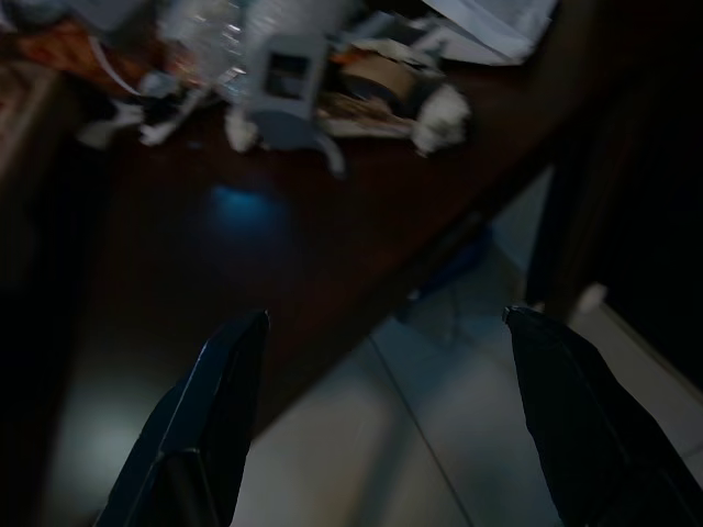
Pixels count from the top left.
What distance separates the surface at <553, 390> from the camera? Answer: 8.8 cm
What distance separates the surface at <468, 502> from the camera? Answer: 85.8 cm
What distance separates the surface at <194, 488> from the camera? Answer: 6.6 cm
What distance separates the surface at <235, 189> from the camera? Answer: 33.8 cm
